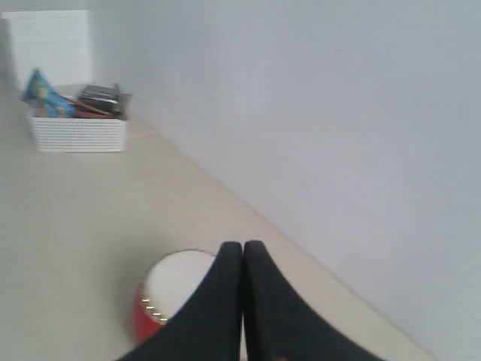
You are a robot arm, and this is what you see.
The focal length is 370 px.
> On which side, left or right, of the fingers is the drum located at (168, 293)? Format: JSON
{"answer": "left"}
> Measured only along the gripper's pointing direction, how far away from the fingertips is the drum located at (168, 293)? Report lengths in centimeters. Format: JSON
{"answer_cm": 26.5}
